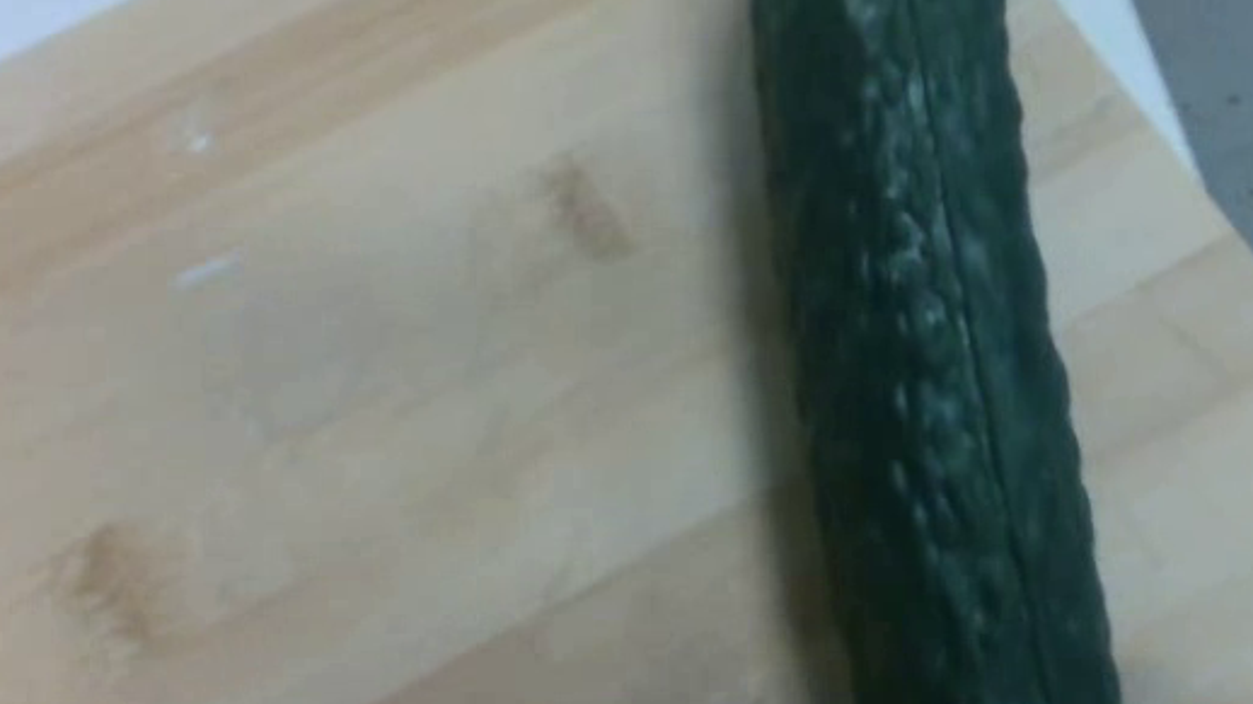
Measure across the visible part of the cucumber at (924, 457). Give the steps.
True size ≈ 3.6 cm
Endpoints: (812, 478), (1071, 431)
Size in pixels = √((1071 − 812)² + (478 − 431)²) = 263 px
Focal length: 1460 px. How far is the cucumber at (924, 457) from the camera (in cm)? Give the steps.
Depth = focal length × true size ÷ size in pixels = 1460 × 3.6 ÷ 263 = 20.0 cm
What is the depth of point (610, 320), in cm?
23.5
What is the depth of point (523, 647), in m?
0.220
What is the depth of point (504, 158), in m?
0.244
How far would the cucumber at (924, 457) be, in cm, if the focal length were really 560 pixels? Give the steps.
Depth = focal length × true size ÷ size in pixels = 560 × 3.6 ÷ 263 = 7.7 cm
